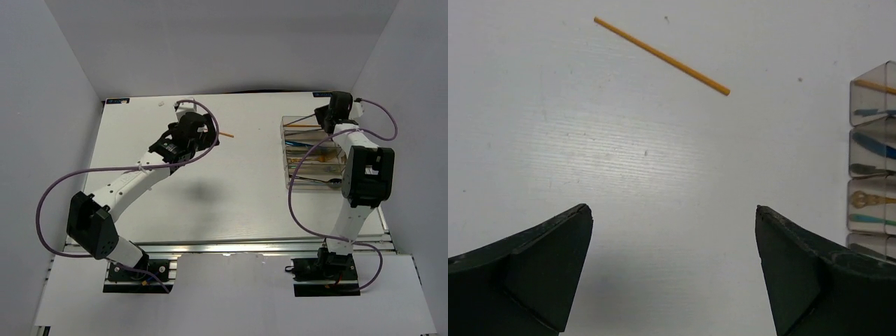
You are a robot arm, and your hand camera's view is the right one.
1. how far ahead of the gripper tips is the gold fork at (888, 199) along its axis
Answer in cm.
17.7 cm.
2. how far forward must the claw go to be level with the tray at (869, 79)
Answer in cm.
29.6 cm.
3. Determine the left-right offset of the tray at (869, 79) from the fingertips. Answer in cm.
Right 27.0 cm.
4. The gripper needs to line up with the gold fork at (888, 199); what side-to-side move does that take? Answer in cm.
Right 31.6 cm.
